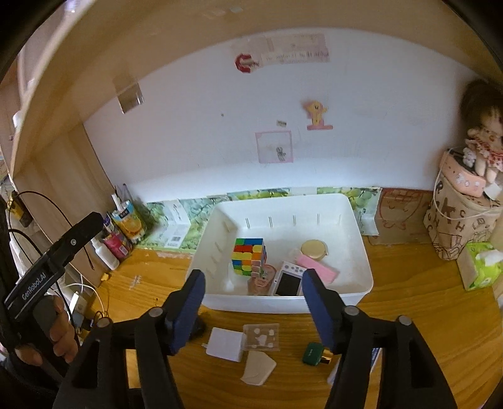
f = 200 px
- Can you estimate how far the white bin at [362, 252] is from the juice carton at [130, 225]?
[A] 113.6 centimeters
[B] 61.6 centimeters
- [B] 61.6 centimeters
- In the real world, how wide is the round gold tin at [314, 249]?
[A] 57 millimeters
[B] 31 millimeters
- [A] 57 millimeters
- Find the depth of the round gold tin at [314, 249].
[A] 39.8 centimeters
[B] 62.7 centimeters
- [A] 39.8 centimeters
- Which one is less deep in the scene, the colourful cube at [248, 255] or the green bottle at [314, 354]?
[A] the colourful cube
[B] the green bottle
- [B] the green bottle
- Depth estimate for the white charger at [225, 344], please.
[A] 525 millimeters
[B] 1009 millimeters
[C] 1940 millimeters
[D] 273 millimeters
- [D] 273 millimeters
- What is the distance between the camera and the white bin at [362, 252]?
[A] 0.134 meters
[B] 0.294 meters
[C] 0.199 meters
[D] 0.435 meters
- [B] 0.294 meters
